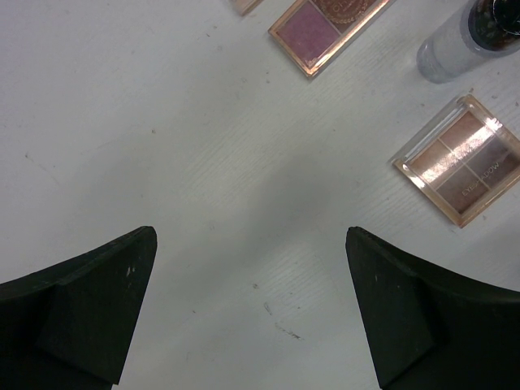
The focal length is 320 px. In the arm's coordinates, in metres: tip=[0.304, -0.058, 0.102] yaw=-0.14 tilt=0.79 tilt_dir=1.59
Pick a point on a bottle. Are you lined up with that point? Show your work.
Bottle: at (481, 32)
Spot straight below the gripper: (276, 205)
Error right in the image ~ 0.107 m
Error up in the image ~ 0.093 m
Image right, in the arm's axes = (cos(yaw), sin(yaw)) = (cos(-0.14), sin(-0.14)) = (0.990, -0.140)
Image up, in the arm's axes = (-sin(yaw), cos(yaw)) = (0.140, 0.990)
Move = error right * image right + error up * image up = 0.107 * (0.990, -0.140) + 0.093 * (0.140, 0.990) = (0.119, 0.077) m
Target = tip + move = (0.304, -0.058) + (0.119, 0.077) = (0.423, 0.019) m
Length of the move = sqrt(0.119**2 + 0.077**2) = 0.142 m
Lined up (within 0.02 m)? 0.142 >= 0.02, so no
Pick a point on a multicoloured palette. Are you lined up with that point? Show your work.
Multicoloured palette: at (314, 28)
Spot straight below the gripper: (276, 205)
Error right in the image ~ 0.029 m
Error up in the image ~ 0.128 m
Image right, in the arm's axes = (cos(yaw), sin(yaw)) = (cos(-0.14), sin(-0.14)) = (0.990, -0.140)
Image up, in the arm's axes = (-sin(yaw), cos(yaw)) = (0.140, 0.990)
Move = error right * image right + error up * image up = 0.029 * (0.990, -0.140) + 0.128 * (0.140, 0.990) = (0.047, 0.123) m
Target = tip + move = (0.304, -0.058) + (0.047, 0.123) = (0.351, 0.065) m
Length of the move = sqrt(0.047**2 + 0.123**2) = 0.132 m
Lined up (within 0.02 m)? 0.132 >= 0.02, so no
